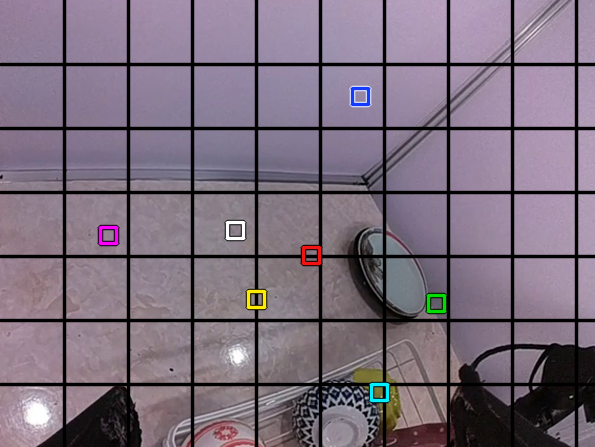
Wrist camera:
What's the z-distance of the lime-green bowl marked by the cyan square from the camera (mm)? around 460mm
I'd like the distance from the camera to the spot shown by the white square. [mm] around 623mm
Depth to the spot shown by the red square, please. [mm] around 703mm
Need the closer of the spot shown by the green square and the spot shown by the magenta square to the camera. the spot shown by the magenta square
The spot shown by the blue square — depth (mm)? around 700mm
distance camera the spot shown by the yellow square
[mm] around 568mm
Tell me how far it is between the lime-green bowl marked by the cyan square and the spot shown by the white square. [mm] around 347mm
